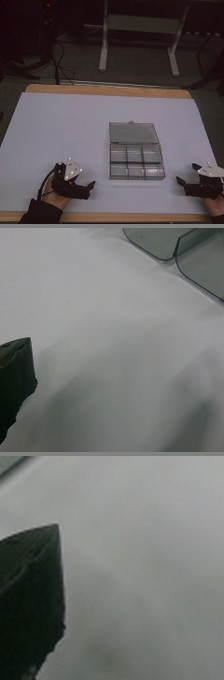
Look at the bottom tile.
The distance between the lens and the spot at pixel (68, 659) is 115 mm.
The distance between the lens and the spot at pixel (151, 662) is 113 mm.
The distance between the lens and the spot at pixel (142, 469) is 143 mm.
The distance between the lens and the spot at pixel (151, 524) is 132 mm.
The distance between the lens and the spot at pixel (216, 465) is 142 mm.
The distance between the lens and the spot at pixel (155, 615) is 119 mm.
